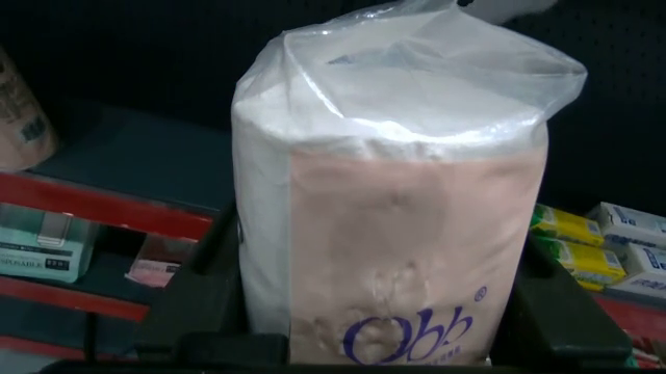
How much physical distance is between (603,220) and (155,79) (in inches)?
26.25

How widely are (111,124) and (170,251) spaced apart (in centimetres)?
38.1

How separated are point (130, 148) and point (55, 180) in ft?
0.30

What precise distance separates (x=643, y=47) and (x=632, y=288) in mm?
337

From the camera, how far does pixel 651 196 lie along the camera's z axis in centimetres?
59.4

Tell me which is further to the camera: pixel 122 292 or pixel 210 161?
pixel 122 292

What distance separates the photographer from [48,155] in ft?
1.42

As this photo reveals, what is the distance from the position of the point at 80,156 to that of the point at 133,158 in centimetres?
6.3

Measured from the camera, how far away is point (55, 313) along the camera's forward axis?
0.91m

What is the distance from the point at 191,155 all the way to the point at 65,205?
15.7 cm

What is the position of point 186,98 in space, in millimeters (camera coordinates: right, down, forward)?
(-221, -140, 542)

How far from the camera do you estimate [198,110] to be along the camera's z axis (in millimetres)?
532

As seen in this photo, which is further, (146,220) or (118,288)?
(118,288)

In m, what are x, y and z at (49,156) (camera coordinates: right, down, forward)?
(-0.349, -0.039, 0.434)

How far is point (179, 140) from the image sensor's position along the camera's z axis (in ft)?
1.60

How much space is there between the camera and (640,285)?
1.369ft

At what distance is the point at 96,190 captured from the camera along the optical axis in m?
0.41

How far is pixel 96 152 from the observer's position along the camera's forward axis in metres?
0.45

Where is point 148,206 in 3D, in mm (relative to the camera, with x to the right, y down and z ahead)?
(-215, 23, 414)

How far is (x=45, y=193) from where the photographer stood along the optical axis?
0.41 m
